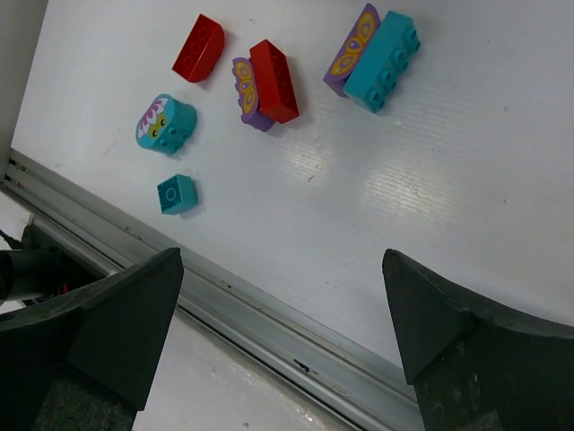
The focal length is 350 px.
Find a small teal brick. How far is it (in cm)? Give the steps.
Pixel: (395, 42)
Endpoints: (359, 104), (410, 18)
Size in pixels = sqrt((410 - 359)**2 + (104 - 18)**2) = 100 px
Actual size ~ 6.6 cm
Depth = focal length * actual size / size in pixels = 350 * 6.6 / 100 = 23.1 cm
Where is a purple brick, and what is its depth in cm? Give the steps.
Pixel: (246, 85)
Endpoints: (233, 59), (262, 130)
Size in pixels = sqrt((262 - 233)**2 + (130 - 59)**2) = 77 px
Actual size ~ 6.8 cm
Depth = focal length * actual size / size in pixels = 350 * 6.8 / 77 = 30.9 cm
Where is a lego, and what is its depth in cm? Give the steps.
Pixel: (202, 49)
Endpoints: (186, 80), (216, 22)
Size in pixels = sqrt((216 - 186)**2 + (80 - 22)**2) = 65 px
Actual size ~ 6.2 cm
Depth = focal length * actual size / size in pixels = 350 * 6.2 / 65 = 33.4 cm
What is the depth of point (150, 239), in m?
0.40
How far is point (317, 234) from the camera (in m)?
0.29
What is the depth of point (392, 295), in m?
0.14
